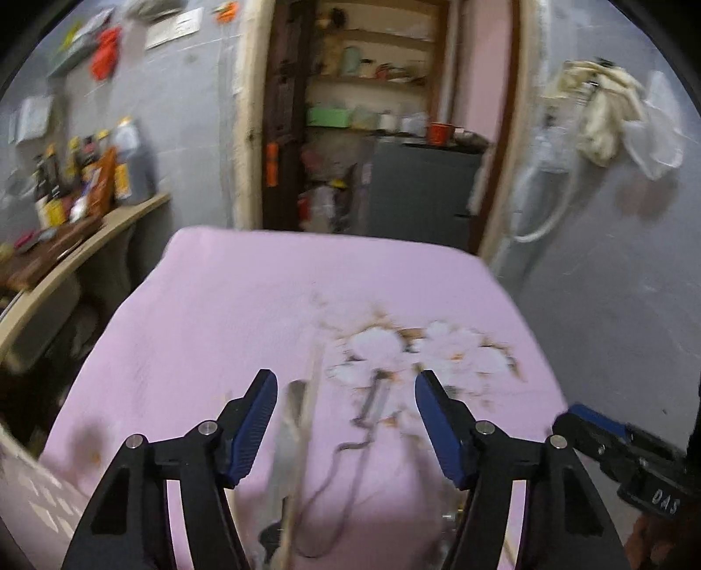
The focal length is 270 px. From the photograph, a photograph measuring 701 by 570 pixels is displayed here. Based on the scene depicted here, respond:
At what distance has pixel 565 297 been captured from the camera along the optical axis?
516 millimetres

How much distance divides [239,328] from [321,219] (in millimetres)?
1394

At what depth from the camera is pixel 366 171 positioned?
998mm

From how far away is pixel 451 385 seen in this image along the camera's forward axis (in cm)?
21.5

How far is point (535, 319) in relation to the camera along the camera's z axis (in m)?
0.641

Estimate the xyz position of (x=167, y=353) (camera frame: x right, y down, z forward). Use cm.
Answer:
(-16.3, 4.4, 20.5)

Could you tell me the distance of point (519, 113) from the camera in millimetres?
466

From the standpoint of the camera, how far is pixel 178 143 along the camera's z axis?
50.7cm

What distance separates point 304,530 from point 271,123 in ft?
4.969

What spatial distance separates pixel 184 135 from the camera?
1.628 ft

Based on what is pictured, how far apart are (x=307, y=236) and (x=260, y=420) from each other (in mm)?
328

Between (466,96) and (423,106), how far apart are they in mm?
476

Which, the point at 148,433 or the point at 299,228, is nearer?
the point at 148,433

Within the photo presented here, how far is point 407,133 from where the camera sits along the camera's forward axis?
1.461 metres

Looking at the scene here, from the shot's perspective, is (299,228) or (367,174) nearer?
(367,174)

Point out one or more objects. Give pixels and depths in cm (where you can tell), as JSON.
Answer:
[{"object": "metal knife", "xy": [287, 439], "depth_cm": 16.7}, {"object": "doorway", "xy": [373, 132]}, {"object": "cutting board", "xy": [48, 254]}, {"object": "grey cabinet", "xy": [421, 189], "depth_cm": 94.6}, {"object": "wire-handled peeler", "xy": [368, 417]}, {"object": "wooden chopstick", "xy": [307, 417], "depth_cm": 18.2}]

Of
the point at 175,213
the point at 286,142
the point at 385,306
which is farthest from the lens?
the point at 286,142

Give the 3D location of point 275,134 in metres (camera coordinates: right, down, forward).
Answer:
(-0.365, -0.884, 1.159)
